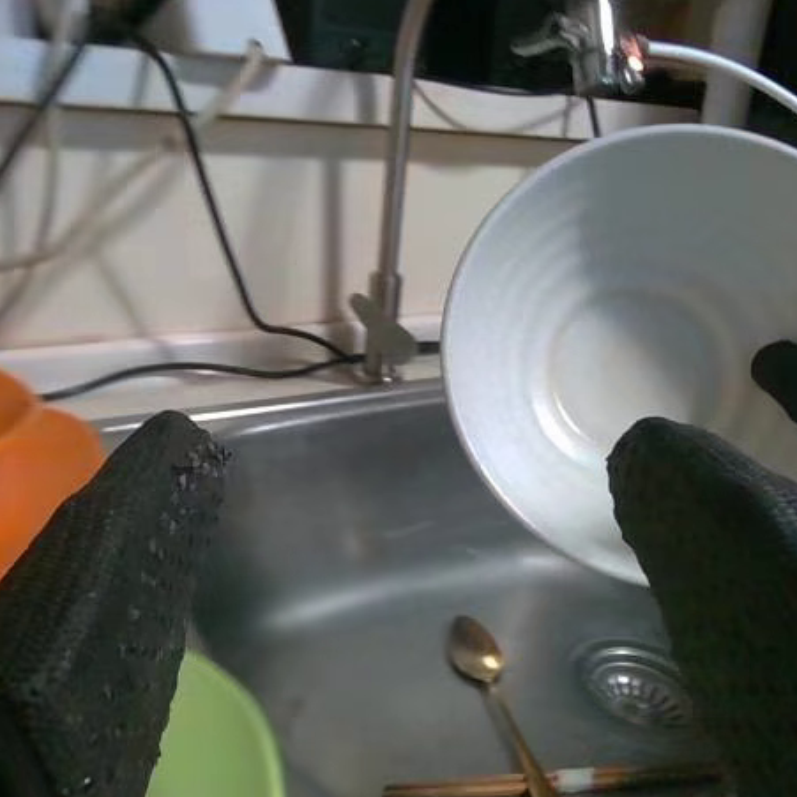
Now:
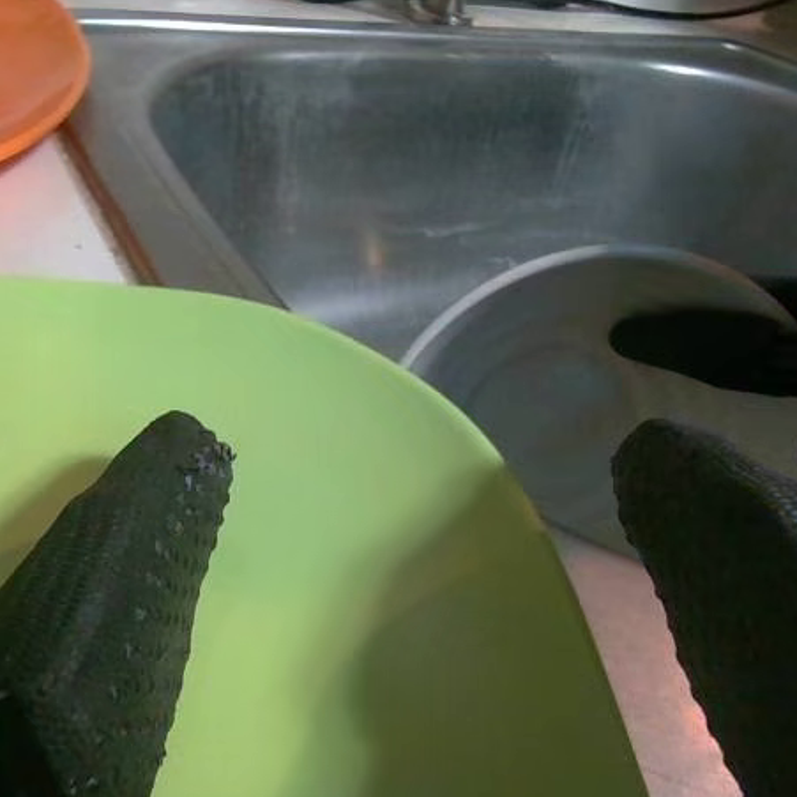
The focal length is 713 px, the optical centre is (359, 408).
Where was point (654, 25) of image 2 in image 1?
hidden
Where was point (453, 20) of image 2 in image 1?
[386, 379]
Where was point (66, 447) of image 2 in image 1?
hidden
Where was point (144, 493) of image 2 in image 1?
on the gripper
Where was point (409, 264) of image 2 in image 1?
[376, 561]
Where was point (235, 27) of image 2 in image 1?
[219, 415]
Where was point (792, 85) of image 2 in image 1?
hidden
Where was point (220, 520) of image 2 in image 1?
on the gripper
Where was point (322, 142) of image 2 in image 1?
[289, 482]
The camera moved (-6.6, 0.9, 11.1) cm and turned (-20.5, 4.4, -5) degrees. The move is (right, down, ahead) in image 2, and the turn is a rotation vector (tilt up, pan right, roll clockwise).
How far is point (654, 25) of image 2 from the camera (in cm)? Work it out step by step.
In image 1: hidden, so can't triangulate
Depth: about 53.3 cm
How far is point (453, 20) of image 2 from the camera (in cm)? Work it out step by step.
In image 1: (386, 379)
Lens distortion: small
Corrected for the turn = (386, 379) rotated by (20.5, -4.4, 5) degrees = (345, 108)
Shift in x = 345 - 453 = -108 px
Pixels from centre = 345 - 359 = -14 px
Depth = (focal length * move right - pixels from centre * move ahead) / shift = (713 * (-6.6) - (-14) * 11.1) / (-108) = (-4705.8 - (-155.4)) / (-108) = -4550.4 / (-108) = 42.1 cm
